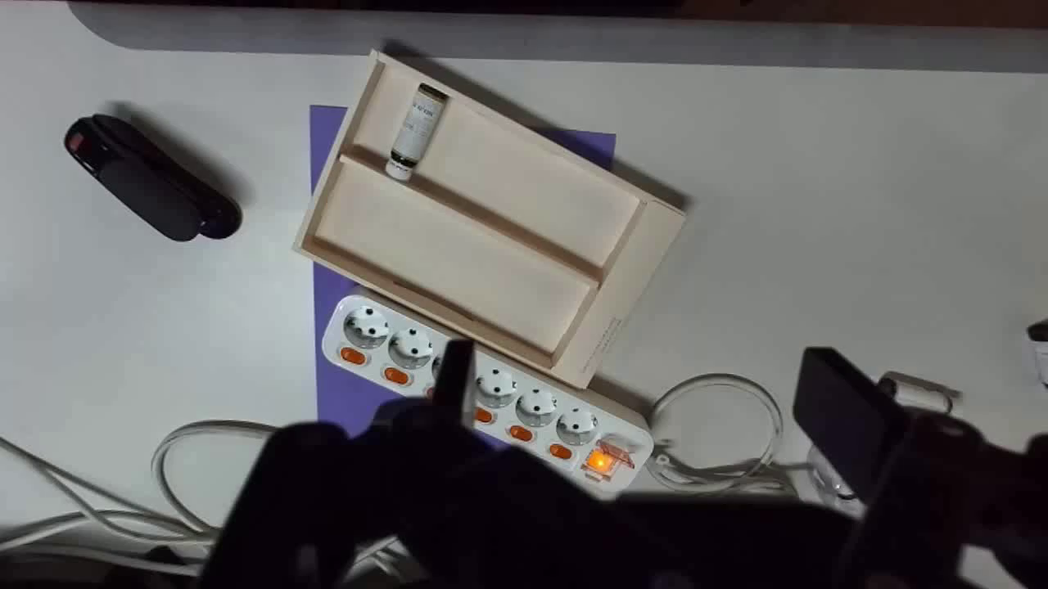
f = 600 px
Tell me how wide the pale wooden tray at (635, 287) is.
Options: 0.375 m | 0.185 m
0.185 m
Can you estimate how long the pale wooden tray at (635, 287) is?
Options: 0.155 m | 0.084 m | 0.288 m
0.288 m
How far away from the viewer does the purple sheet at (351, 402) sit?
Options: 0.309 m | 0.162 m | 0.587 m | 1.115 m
0.587 m
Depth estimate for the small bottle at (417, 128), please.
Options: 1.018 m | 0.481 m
0.481 m
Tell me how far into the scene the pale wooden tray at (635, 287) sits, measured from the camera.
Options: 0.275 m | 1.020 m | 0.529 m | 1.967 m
0.529 m
